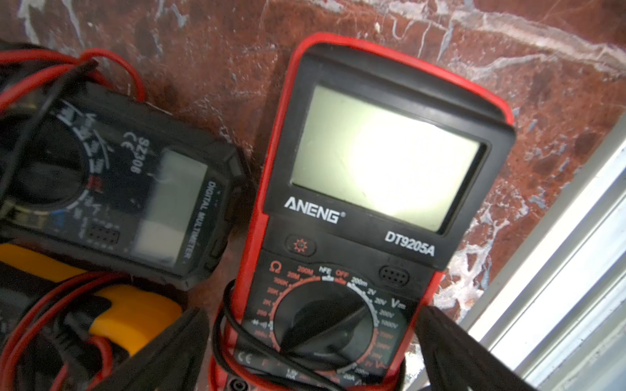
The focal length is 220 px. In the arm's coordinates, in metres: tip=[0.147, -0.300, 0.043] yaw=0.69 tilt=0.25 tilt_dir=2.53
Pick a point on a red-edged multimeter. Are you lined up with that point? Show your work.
Red-edged multimeter: pixel (392, 141)
Spot straight below the gripper: (311, 318)
Error right in the image ≈ 0.029 m
Error up in the image ≈ 0.070 m
Image right, in the arm's axes = (cos(yaw), sin(yaw)) = (cos(0.69), sin(0.69)) = (0.771, 0.637)
Image up, in the arm's axes = (-sin(yaw), cos(yaw)) = (-0.637, 0.771)
Move = error right × image right + error up × image up = 0.029 × (0.771, 0.637) + 0.070 × (-0.637, 0.771) = (-0.022, 0.072) m
Goal = tip + move = (0.147, -0.300) + (-0.022, 0.072) = (0.125, -0.228) m
Distance to move = √((-0.022)² + 0.072²) = 0.075 m
Lined up (within 0.02 m)? 0.075 ≥ 0.02, so no
